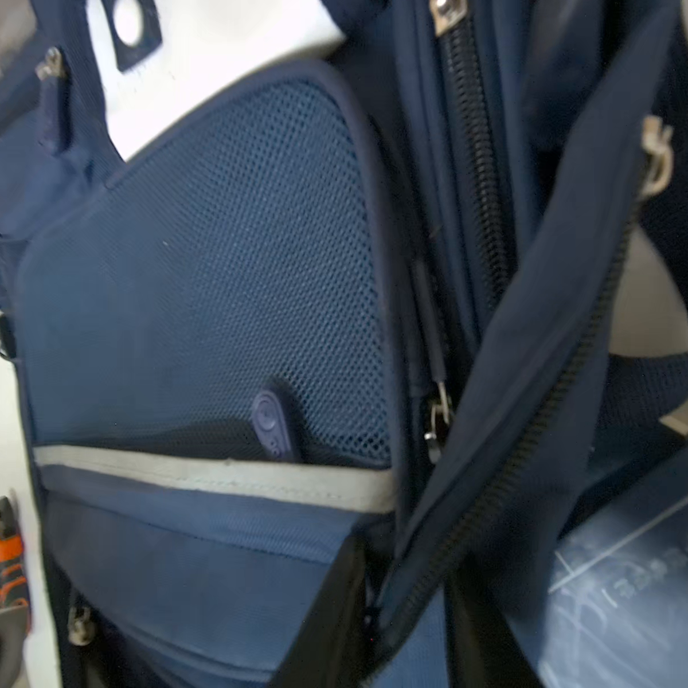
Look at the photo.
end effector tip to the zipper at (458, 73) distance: 10 cm
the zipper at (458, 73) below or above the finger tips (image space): above
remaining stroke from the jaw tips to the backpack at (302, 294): 3 cm
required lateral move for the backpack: left
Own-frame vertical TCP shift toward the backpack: up
